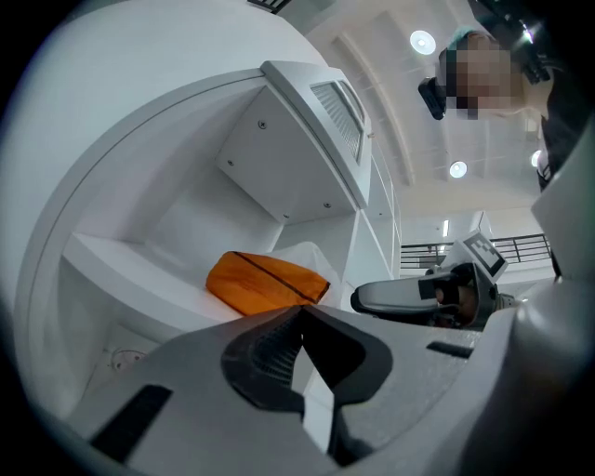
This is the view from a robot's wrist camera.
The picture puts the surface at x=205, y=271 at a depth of 276 mm.
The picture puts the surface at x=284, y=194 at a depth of 301 mm.
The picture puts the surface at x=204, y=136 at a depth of 129 mm.
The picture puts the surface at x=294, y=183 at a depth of 263 mm.
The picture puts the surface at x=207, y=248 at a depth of 282 mm.
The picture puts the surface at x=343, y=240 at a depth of 248 mm.
